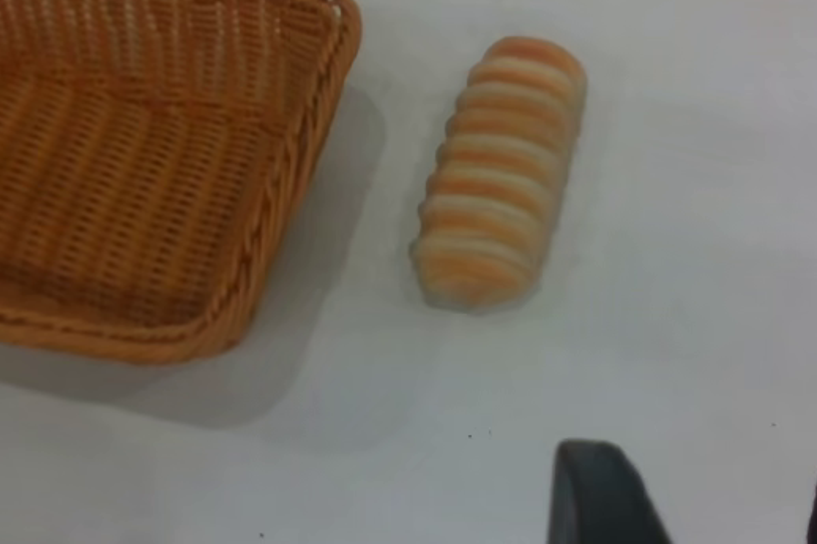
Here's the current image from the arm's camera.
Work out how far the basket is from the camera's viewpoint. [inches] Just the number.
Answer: 16.9
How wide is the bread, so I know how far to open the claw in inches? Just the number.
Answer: 2.5
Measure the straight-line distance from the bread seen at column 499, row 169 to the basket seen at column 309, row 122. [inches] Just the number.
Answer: 3.7
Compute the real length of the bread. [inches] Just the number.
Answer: 5.7
